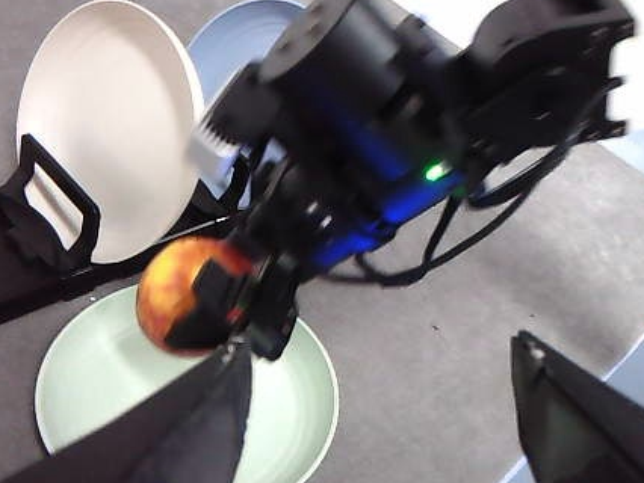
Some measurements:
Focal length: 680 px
the apple at pixel [188, 293] forward separation from the jaw tips along the gripper's pointing direction	177 millimetres
left or right from the fingertips to the apple at pixel [188, 293]	Left
